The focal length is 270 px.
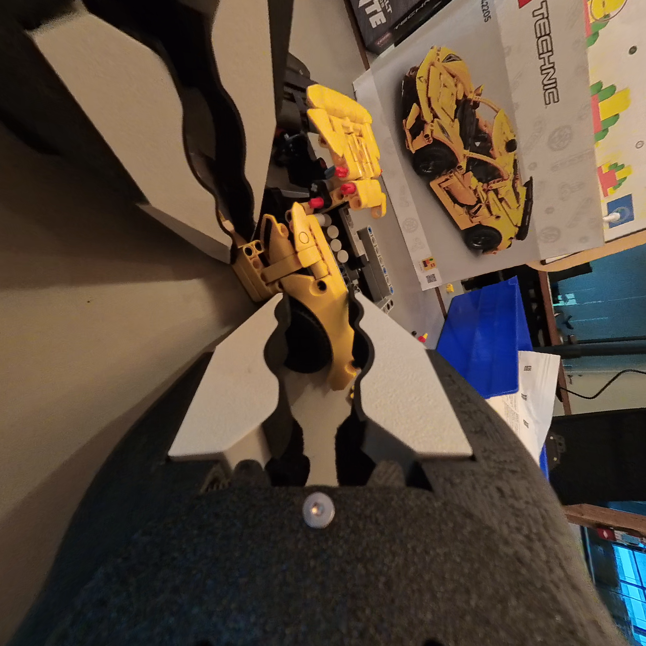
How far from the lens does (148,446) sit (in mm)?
64

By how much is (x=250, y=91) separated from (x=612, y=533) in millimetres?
4899

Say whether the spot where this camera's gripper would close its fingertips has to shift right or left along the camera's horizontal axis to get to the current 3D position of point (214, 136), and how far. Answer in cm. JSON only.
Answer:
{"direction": "left", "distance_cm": 4.5}

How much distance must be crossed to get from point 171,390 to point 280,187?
0.140 meters

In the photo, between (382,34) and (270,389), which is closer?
(270,389)

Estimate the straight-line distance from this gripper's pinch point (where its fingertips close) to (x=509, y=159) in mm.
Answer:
286

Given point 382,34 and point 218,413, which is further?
point 382,34

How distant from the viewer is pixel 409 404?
7.4 centimetres

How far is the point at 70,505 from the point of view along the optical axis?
0.094 meters

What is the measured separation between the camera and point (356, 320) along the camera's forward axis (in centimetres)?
12.1

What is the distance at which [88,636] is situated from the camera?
1.45 inches

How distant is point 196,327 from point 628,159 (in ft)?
1.516

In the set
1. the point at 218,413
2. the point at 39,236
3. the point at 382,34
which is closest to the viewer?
the point at 218,413

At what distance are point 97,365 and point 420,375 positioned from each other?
0.120 m

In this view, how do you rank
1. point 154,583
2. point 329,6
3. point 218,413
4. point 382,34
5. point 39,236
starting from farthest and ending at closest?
1. point 382,34
2. point 329,6
3. point 39,236
4. point 218,413
5. point 154,583

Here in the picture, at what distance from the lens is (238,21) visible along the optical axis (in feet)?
0.259

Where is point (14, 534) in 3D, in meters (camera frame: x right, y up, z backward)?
(-0.096, -0.066, -0.084)

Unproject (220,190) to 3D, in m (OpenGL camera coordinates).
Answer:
(-0.056, 0.073, -0.149)

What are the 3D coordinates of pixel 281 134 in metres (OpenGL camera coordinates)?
(-0.024, 0.109, -0.156)

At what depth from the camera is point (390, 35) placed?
35.2 centimetres

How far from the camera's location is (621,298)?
3298mm

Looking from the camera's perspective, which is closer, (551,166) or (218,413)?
(218,413)

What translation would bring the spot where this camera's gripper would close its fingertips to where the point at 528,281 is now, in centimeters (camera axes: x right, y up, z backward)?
(125.7, 23.7, -150.3)

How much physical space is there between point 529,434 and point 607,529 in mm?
4302

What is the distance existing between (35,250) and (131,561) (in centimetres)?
11.0

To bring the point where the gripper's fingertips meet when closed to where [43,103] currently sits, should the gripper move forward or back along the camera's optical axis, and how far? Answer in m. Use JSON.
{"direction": "back", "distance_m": 0.094}

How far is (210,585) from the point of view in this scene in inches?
1.62
